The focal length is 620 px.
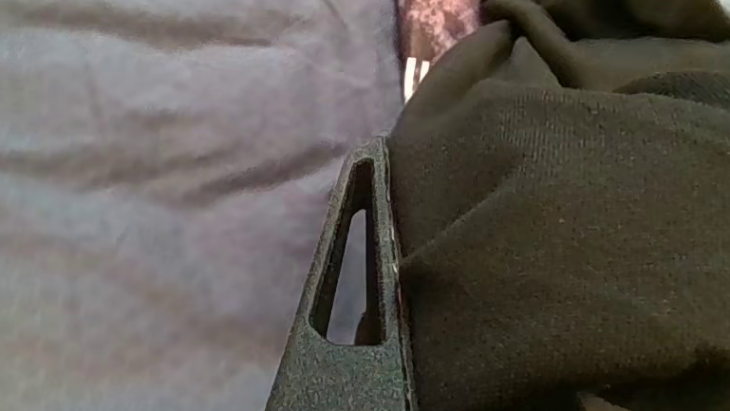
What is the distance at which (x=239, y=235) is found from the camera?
0.781 feet

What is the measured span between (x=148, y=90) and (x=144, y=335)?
9.3 centimetres

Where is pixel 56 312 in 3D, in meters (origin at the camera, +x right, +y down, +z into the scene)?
(-0.101, 0.035, 0.200)

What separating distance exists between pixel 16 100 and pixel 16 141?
0.053 feet

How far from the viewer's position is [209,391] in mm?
216

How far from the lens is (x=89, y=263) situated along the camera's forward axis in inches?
8.21

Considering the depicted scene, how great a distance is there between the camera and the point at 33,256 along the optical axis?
201 mm

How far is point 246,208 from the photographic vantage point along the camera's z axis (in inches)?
9.54

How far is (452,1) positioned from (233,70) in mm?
107

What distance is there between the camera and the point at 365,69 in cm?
28.7

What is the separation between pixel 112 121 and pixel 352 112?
103 mm

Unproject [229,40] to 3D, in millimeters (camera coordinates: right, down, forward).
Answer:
(-58, -71, 259)

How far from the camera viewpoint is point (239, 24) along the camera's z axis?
0.866 feet

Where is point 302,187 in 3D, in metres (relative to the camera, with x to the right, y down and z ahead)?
(-0.027, -0.008, 0.256)

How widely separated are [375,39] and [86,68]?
0.13 m

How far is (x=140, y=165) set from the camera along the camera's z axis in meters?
0.23

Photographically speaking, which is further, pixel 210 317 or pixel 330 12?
pixel 330 12

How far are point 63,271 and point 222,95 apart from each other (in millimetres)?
93

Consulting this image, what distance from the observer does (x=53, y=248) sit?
20.5 cm

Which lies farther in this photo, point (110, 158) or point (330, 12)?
point (330, 12)
